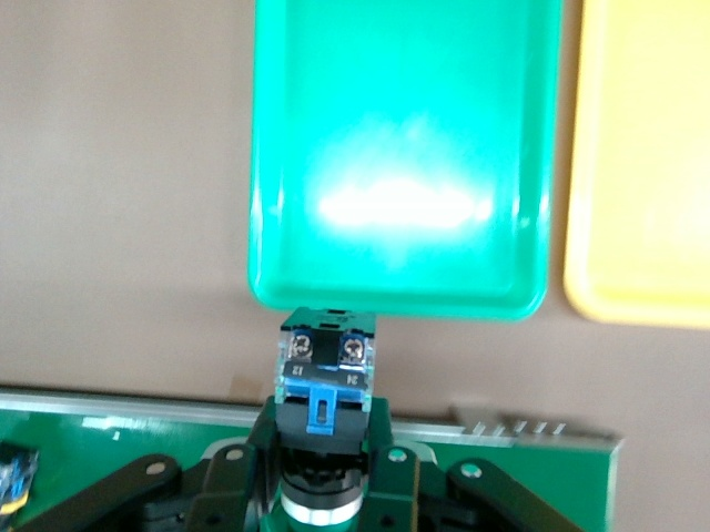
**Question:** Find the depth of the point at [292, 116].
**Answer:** Around 15.1 in

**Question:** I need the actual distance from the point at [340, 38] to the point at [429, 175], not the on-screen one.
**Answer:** Around 5.7 in

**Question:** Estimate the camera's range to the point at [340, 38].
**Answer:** Around 14.9 in

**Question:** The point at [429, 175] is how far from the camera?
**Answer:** Around 14.9 in

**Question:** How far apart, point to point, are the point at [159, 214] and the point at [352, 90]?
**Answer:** Around 8.3 in

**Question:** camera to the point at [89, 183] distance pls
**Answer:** Around 15.7 in

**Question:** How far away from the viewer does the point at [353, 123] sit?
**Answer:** Around 15.0 in

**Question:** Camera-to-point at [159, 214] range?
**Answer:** Around 15.6 in

